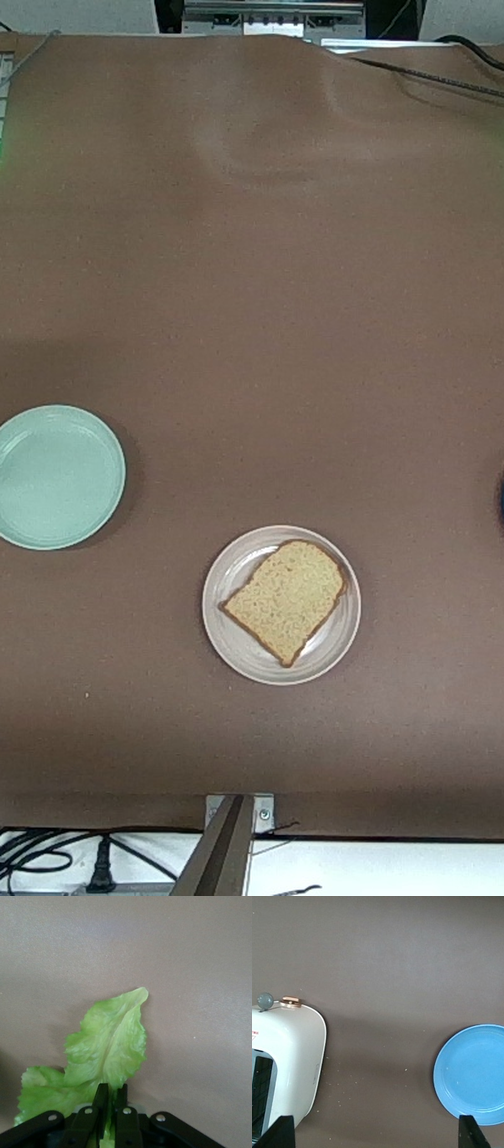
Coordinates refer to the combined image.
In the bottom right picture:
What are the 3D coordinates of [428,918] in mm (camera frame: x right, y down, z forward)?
(96, -194, 511)

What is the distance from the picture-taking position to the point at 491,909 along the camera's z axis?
0.500 metres

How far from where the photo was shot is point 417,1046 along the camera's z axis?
1.779 feet

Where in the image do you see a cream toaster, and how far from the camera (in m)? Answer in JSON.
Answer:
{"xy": [289, 1056], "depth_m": 0.397}

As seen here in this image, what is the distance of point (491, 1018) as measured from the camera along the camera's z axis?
1.720 feet

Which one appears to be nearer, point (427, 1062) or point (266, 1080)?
point (266, 1080)

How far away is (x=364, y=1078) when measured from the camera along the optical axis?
55.9 centimetres

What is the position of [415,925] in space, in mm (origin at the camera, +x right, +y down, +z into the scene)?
(72, -182, 514)

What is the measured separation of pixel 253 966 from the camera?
0.548 metres

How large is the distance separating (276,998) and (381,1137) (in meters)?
0.349

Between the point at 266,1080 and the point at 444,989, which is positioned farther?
the point at 444,989

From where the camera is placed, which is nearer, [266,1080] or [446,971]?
[266,1080]

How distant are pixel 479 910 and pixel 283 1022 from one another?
15.68 inches

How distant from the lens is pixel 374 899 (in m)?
0.515

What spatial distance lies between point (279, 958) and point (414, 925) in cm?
26.6

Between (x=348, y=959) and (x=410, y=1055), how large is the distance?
0.725 feet

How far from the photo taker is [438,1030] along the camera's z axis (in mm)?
535

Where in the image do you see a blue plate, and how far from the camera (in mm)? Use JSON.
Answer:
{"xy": [486, 1074], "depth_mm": 532}

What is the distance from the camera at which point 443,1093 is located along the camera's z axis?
0.538m
